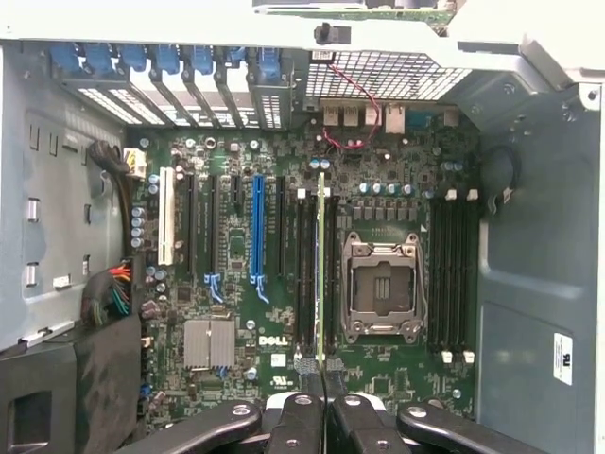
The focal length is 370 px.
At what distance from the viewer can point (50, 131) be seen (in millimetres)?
235

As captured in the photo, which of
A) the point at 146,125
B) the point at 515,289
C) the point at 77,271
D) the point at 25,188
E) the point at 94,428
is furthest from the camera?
the point at 146,125

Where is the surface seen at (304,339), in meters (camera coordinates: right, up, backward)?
(0.003, -0.099, -0.343)

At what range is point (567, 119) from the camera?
235mm

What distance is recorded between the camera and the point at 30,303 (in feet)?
0.718

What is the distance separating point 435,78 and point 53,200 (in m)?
0.274

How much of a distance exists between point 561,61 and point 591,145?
5.1 centimetres

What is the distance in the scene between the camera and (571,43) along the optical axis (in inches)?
8.04

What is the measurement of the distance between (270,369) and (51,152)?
0.247m

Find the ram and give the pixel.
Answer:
[322, 274]

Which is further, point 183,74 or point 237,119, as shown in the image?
point 237,119

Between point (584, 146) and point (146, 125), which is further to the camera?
point (146, 125)

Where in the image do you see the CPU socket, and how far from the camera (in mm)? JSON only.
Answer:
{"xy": [384, 288], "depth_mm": 347}

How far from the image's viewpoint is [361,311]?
1.130ft

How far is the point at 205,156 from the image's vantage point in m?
0.343

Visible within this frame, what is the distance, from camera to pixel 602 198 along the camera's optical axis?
205 millimetres

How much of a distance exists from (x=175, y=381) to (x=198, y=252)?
122 mm

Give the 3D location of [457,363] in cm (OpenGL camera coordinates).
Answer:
(14.7, -12.6, -35.1)

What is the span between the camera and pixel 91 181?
0.935 feet
